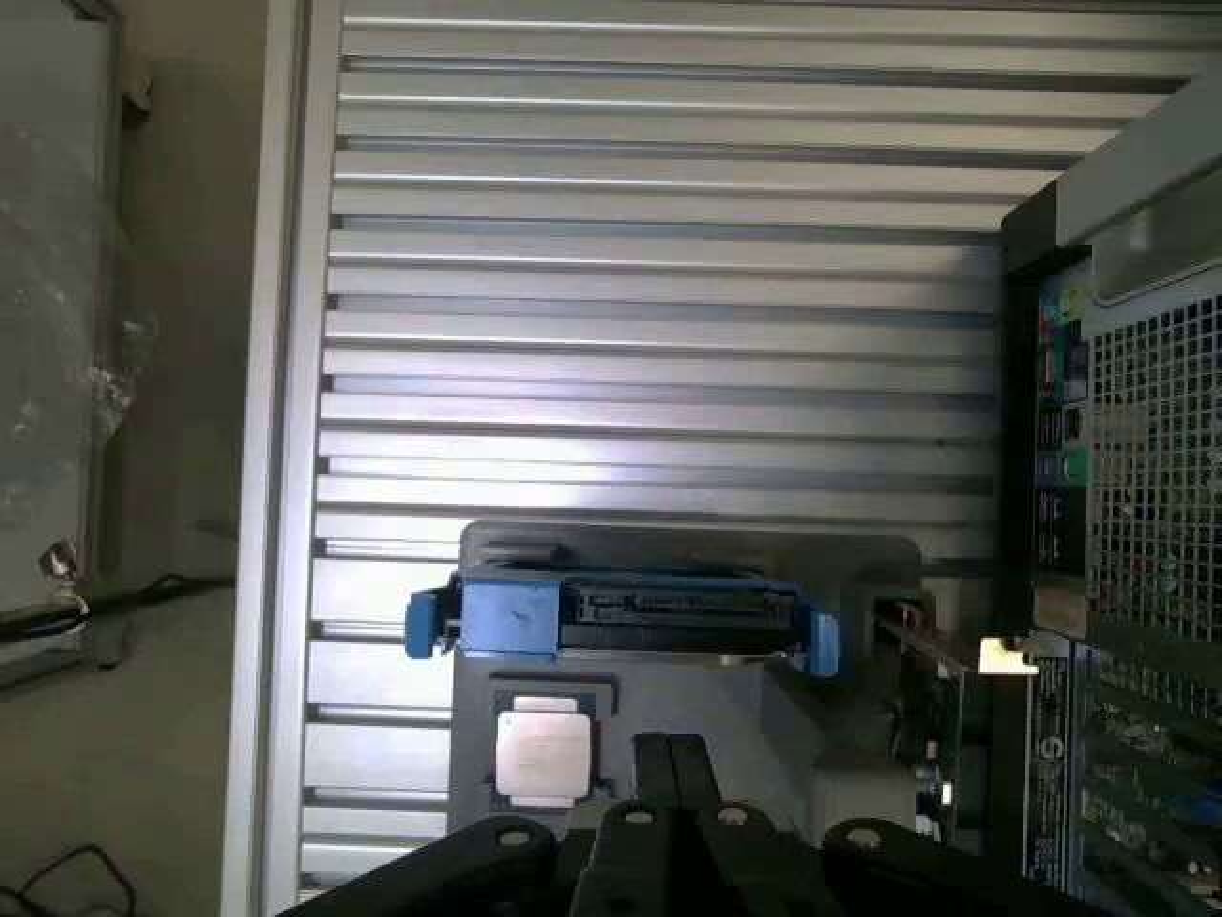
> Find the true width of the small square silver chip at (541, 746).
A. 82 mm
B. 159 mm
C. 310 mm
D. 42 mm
D. 42 mm
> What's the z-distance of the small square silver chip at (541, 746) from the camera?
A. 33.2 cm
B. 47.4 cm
A. 33.2 cm
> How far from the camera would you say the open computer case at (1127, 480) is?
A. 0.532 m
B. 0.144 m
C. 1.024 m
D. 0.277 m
D. 0.277 m
